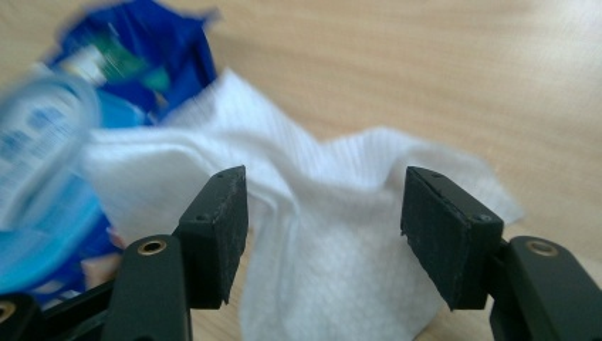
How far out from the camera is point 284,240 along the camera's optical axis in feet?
0.346

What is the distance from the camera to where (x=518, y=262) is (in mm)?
61

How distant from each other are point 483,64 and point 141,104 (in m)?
0.164

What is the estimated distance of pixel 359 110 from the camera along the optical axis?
0.479ft

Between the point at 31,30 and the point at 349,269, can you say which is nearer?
the point at 349,269

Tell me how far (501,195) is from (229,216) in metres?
0.098

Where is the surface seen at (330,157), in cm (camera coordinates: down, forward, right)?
(-0.5, 12.3, 1.2)

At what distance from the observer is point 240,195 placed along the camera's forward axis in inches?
3.59

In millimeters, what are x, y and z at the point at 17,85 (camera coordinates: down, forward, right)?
(-43, 158, -145)

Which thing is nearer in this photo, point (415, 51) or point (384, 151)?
point (384, 151)

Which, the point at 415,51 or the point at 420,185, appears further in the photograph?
the point at 415,51

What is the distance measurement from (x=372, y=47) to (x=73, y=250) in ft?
0.545

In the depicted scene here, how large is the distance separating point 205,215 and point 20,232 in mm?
109

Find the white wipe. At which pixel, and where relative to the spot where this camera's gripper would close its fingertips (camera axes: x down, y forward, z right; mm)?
(334, 235), offset (16, -6, 3)

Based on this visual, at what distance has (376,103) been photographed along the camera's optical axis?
146 millimetres

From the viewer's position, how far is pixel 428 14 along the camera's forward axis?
16.5 cm

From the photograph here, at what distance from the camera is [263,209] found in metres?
0.116

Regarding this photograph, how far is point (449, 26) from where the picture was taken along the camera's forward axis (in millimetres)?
158
